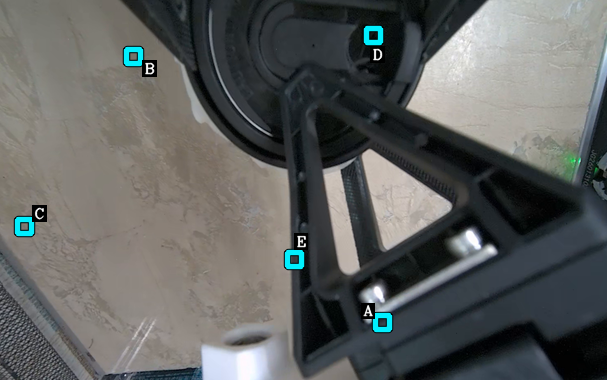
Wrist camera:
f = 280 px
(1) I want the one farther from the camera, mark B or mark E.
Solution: Mark B
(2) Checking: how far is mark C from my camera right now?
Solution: 36.3 cm
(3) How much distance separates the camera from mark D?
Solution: 9.5 cm
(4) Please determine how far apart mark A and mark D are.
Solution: 8.3 cm
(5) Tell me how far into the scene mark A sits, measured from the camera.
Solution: 5.9 cm
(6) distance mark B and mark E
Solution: 28.6 cm
